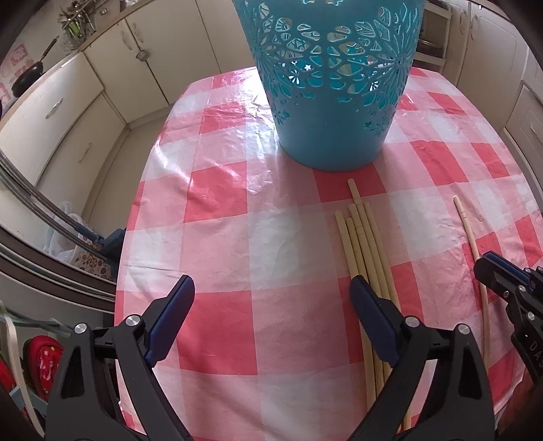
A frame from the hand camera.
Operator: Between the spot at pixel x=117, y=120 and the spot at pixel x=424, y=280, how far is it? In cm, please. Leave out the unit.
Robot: 155.5
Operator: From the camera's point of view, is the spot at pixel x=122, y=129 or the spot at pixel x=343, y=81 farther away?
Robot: spot at pixel x=122, y=129
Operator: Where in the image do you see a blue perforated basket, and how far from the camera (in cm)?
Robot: x=335, y=85, 9.0 cm
